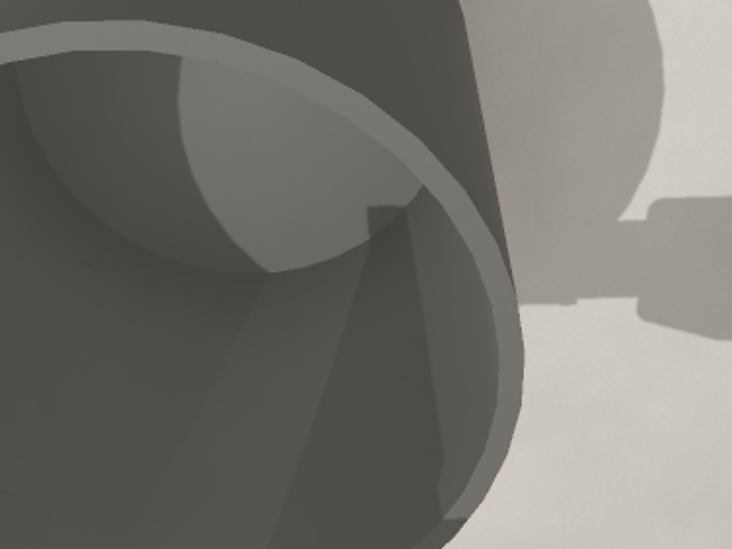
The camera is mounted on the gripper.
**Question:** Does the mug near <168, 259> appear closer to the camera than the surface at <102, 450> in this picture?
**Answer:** no

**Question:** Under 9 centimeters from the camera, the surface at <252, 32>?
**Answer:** no

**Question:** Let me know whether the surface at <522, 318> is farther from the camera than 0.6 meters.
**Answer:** no

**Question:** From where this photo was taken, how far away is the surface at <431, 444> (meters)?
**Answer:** Its depth is about 0.169 meters.

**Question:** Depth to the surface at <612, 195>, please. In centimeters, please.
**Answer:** Estimated at 24.3 centimeters.

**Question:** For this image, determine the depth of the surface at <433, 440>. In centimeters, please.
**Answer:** Close to 16.9 centimeters.

